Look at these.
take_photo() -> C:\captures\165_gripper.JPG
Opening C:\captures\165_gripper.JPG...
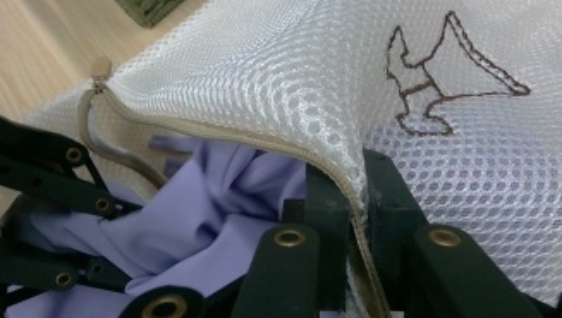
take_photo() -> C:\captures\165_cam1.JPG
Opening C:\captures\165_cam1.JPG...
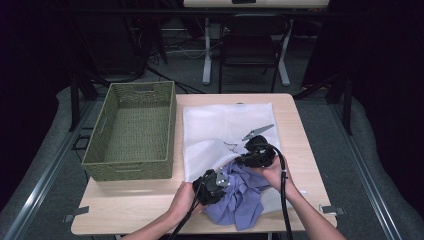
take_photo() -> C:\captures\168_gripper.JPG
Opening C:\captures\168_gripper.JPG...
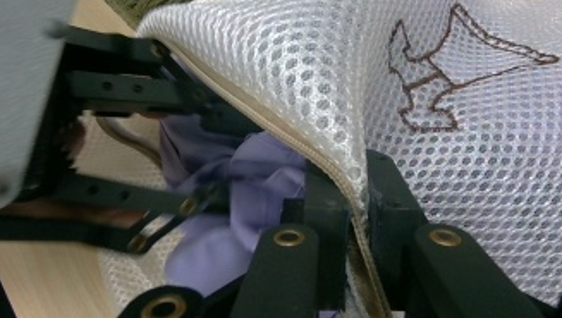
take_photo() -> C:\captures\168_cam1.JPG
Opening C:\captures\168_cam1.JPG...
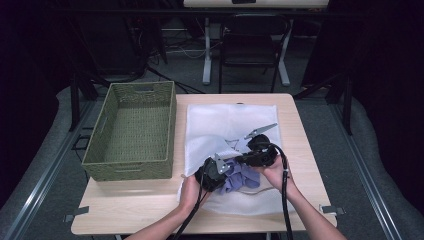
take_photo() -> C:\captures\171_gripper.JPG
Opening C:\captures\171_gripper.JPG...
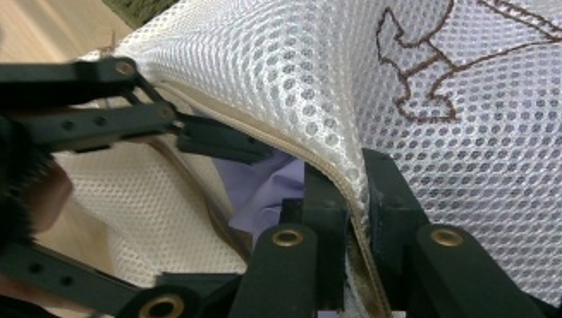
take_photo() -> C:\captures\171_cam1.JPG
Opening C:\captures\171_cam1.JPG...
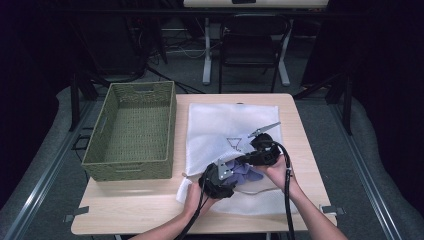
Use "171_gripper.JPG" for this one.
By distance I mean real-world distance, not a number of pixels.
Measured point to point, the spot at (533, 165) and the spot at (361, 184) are 3.5 inches apart.
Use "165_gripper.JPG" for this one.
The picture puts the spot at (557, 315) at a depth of 2.2 inches.
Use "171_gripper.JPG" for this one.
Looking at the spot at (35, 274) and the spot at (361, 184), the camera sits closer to the spot at (361, 184).
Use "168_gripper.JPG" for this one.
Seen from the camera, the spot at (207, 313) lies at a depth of 2.4 inches.
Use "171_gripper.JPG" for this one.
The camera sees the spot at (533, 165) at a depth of 5.3 inches.
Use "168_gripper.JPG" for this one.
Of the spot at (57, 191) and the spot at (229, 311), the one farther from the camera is the spot at (57, 191).
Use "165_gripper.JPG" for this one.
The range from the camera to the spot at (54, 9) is 12.6 inches.
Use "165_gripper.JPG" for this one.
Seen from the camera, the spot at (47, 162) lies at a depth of 6.1 inches.
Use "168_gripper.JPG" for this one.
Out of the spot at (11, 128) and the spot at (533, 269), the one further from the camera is the spot at (533, 269).
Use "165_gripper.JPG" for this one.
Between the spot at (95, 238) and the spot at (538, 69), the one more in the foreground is the spot at (95, 238).
